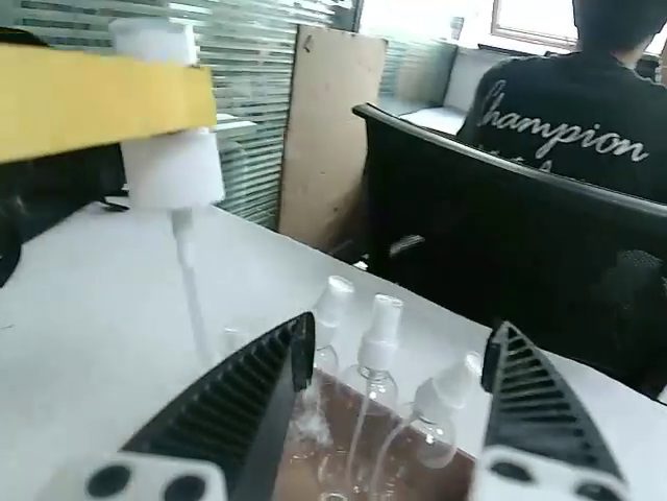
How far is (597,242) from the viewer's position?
0.514 meters

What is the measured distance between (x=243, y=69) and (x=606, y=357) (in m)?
0.849

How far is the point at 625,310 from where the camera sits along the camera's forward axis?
557mm

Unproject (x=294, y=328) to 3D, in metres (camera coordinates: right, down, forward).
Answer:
(-0.013, 0.020, 0.123)

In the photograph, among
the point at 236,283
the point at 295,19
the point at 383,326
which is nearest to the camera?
the point at 383,326

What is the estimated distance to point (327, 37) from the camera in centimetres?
114.5

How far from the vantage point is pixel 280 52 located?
3.493 feet

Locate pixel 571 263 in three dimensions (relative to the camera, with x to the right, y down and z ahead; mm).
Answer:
(264, 15, 548)

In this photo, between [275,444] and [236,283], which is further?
[236,283]

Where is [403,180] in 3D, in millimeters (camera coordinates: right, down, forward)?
(79, -94, 624)

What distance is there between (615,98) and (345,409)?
720 millimetres

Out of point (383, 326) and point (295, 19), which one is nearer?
point (383, 326)

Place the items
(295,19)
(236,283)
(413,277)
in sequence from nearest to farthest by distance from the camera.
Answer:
(236,283)
(413,277)
(295,19)

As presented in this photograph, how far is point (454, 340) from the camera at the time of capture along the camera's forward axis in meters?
0.507

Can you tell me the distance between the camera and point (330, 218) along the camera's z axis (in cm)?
151.2

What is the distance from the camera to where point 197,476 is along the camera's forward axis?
7.1cm

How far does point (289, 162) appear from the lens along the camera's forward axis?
1221mm

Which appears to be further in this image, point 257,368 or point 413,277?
point 413,277

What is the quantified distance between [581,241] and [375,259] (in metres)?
0.320

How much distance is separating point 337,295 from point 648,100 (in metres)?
0.721

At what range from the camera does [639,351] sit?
58.2cm

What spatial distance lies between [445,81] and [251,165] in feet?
3.984

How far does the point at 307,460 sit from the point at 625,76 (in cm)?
77.2
